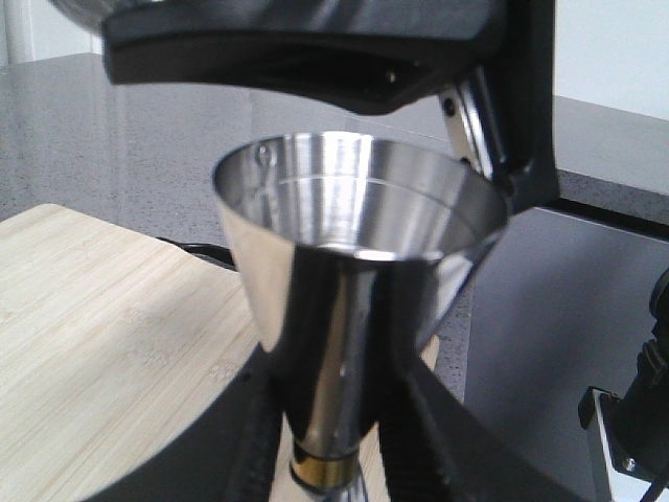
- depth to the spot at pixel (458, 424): 8.1cm
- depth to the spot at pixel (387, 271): 6.2cm
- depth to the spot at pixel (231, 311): 29.0cm
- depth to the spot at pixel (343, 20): 9.2cm
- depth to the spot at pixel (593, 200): 61.9cm
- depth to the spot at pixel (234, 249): 7.5cm
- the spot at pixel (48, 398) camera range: 21.9cm
